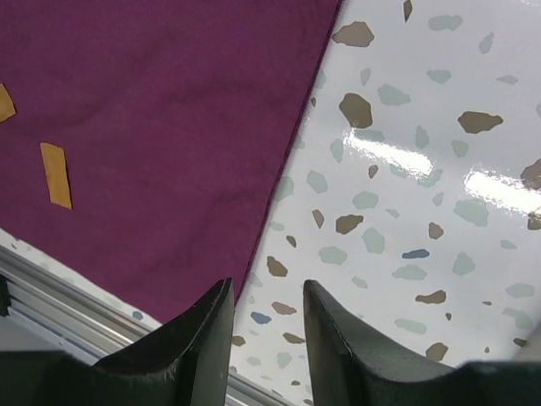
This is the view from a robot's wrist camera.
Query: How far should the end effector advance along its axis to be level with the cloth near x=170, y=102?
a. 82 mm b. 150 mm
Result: b
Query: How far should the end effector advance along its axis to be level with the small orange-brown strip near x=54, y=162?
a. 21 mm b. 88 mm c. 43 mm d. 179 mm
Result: d
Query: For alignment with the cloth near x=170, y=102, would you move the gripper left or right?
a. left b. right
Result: a
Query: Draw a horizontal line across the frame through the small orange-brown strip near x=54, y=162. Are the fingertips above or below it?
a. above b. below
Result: b
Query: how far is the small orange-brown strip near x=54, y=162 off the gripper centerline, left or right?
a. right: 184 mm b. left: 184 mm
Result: b
